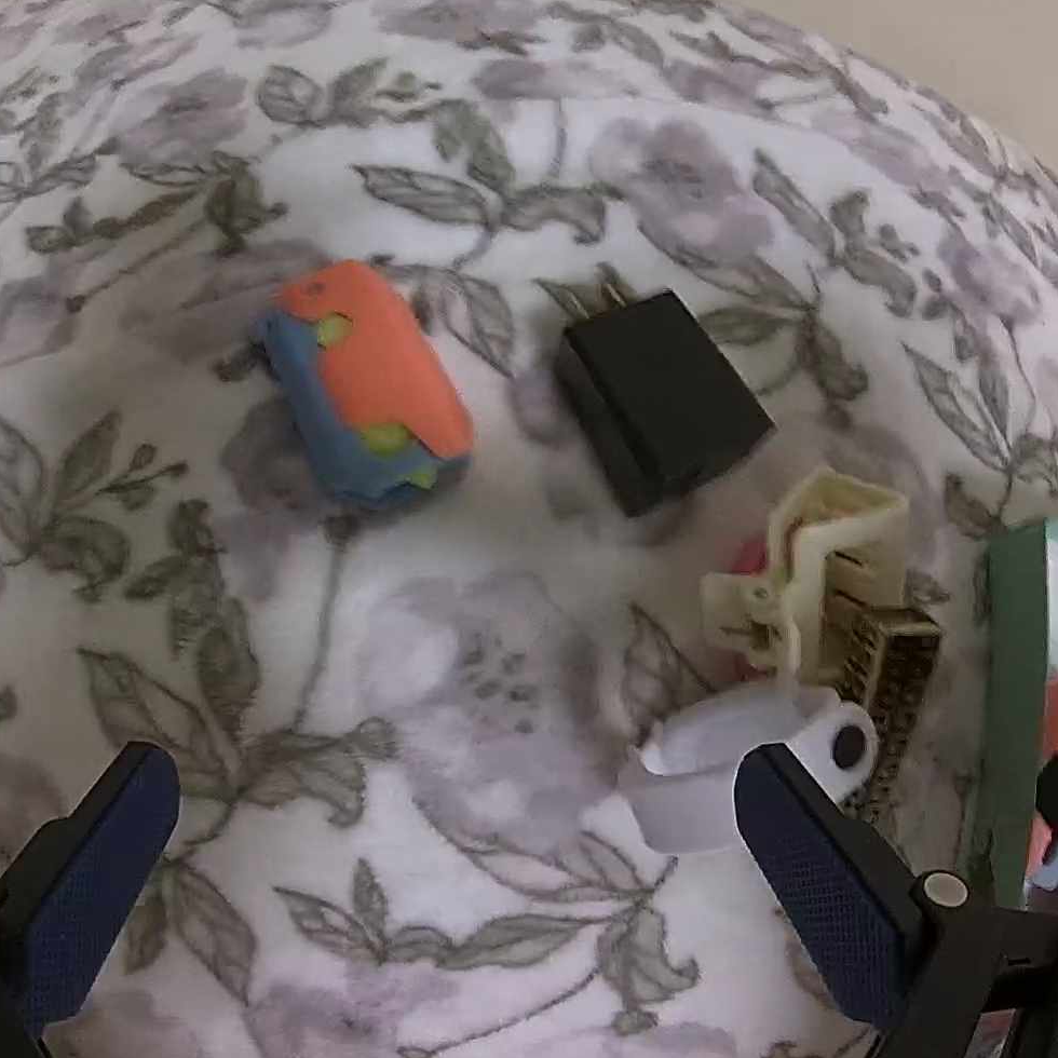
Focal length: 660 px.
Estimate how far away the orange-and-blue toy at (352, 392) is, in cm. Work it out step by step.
Real span ≈ 4.3 cm
Edge pixels: (294, 422), (435, 351)
Apparent span = sqrt((435 - 294)^2 + (422 - 351)^2) = 158 px
Distance from the camera = focal length * real span / apparent span = 660 * 4.3 / 158 = 18.0 cm
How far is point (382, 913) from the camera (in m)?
0.157
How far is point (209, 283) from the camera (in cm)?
19.8
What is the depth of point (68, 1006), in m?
0.060
